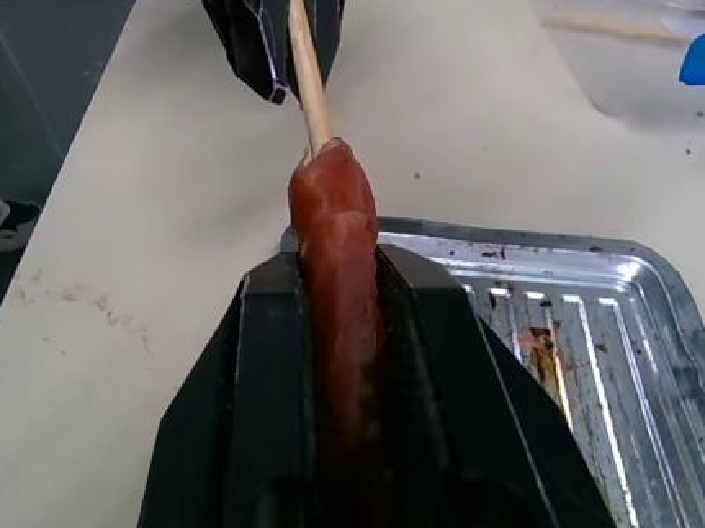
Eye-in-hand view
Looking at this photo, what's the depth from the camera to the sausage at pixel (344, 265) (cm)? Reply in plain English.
The camera is separated from the sausage at pixel (344, 265) by 8.4 centimetres.

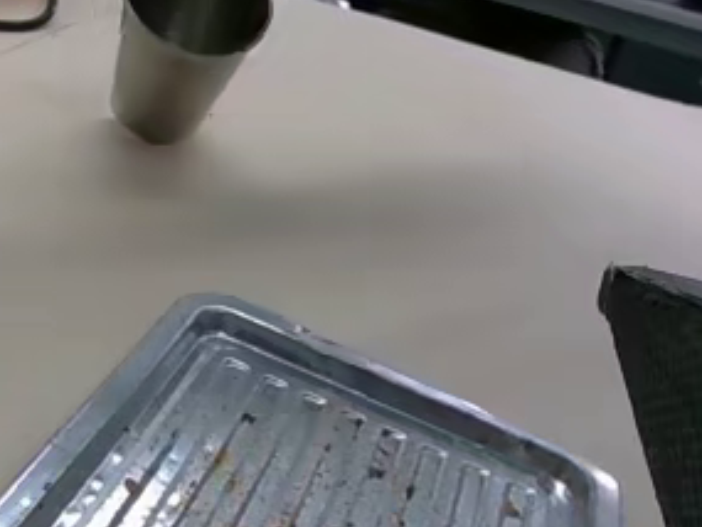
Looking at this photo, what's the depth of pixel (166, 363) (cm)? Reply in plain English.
The camera is separated from pixel (166, 363) by 30.6 centimetres.

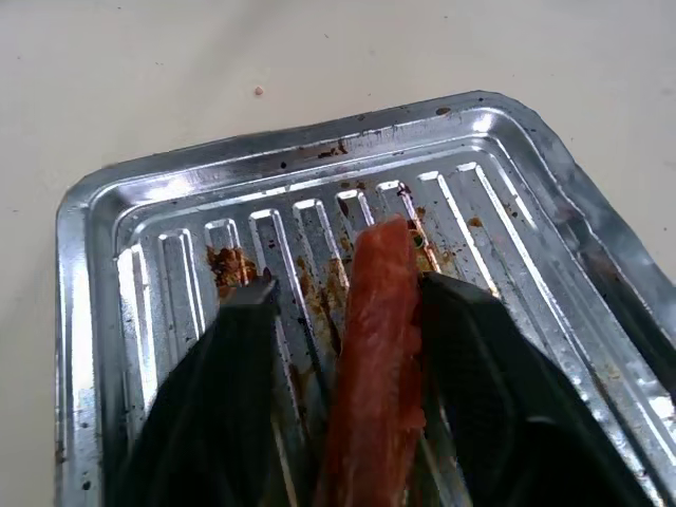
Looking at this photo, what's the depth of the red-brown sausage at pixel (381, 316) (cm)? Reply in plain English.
The camera is separated from the red-brown sausage at pixel (381, 316) by 8.6 centimetres.

